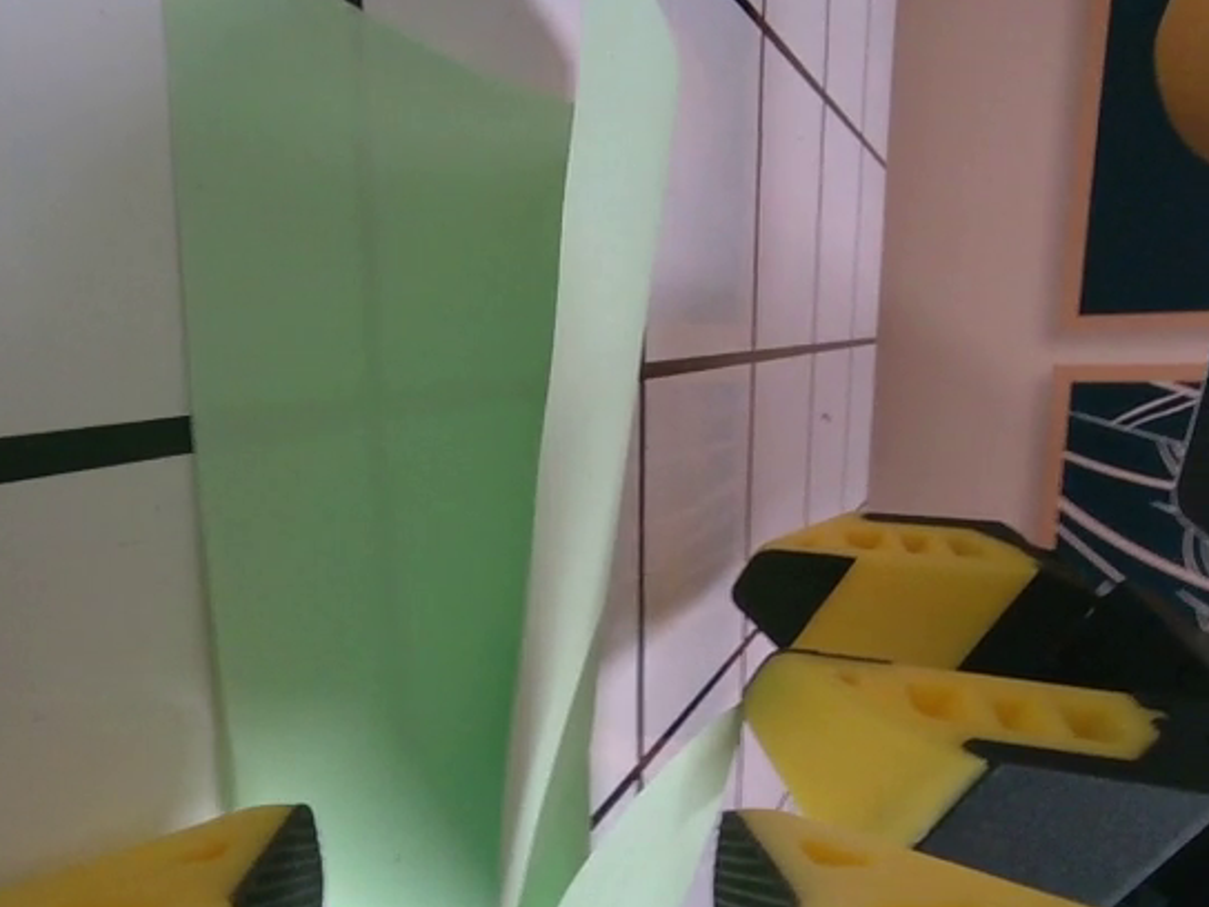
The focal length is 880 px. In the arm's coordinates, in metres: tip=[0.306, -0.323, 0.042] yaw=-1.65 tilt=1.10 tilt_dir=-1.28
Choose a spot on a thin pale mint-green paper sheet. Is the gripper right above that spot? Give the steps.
Thin pale mint-green paper sheet: pixel (416, 267)
Spot straight below the gripper: (279, 784)
Error right in the image ~ 0.030 m
Error up in the image ~ 0.067 m
Image right, in the arm's axes = (cos(yaw), sin(yaw)) = (cos(-1.65), sin(-1.65)) = (-0.079, -0.997)
Image up, in the arm's axes = (-sin(yaw), cos(yaw)) = (0.997, -0.079)
Move = error right * image right + error up * image up = 0.030 * (-0.079, -0.997) + 0.067 * (0.997, -0.079) = (0.064, -0.035) m
Goal = tip + move = (0.306, -0.323) + (0.064, -0.035) = (0.370, -0.358) m
Length of the move = sqrt(0.064**2 + (-0.035)**2) = 0.073 m
Lined up (within 0.02 m)? 0.073 >= 0.02, so no
